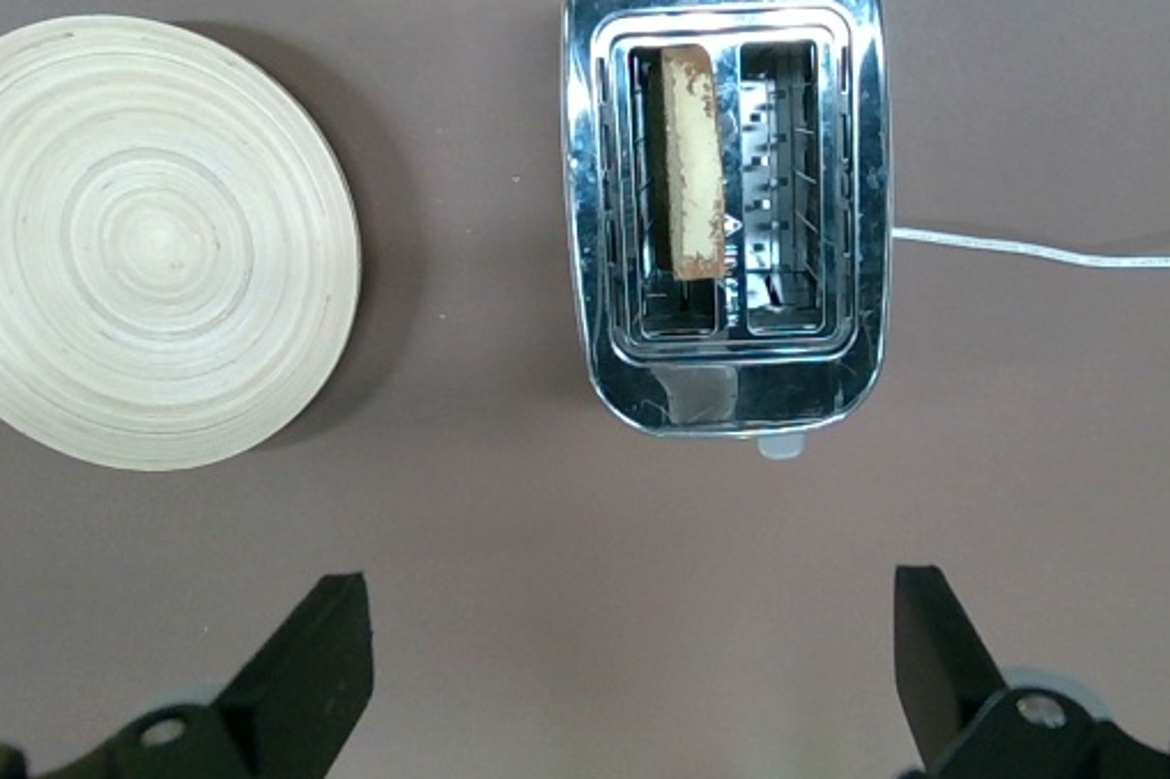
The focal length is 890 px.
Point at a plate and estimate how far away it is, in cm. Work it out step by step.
Position in the image: (159, 240)
Edge pixels: (156, 24), (156, 467)
Size in pixels = 467 - 24 = 443 px
True size ~ 29.8 cm
Distance = focal length * true size / size in pixels = 890 * 29.8 / 443 = 59.9 cm
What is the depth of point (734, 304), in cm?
43.6
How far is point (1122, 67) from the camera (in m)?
0.586
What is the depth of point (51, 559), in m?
0.659
